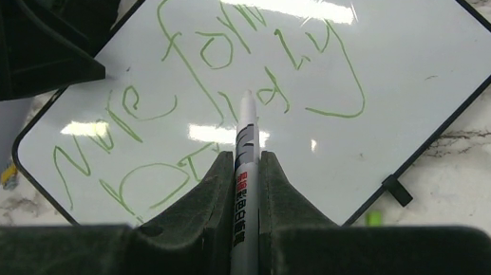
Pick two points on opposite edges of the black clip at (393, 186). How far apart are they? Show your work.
Physical size ≈ 3.0 cm
Edge pixels: (385, 178), (409, 202)
Apparent size = sqrt((409 - 385)^2 + (202 - 178)^2) = 34 px
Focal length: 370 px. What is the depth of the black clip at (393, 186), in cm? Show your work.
Distance from the camera = focal length * physical size / apparent size = 370 * 3.0 / 34 = 32.6 cm
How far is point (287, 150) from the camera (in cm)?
36.7
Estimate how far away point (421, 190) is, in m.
0.363
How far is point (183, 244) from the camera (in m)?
0.043
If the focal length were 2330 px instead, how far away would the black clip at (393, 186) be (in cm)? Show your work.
Distance from the camera = focal length * physical size / apparent size = 2330 * 3.0 / 34 = 205.6 cm
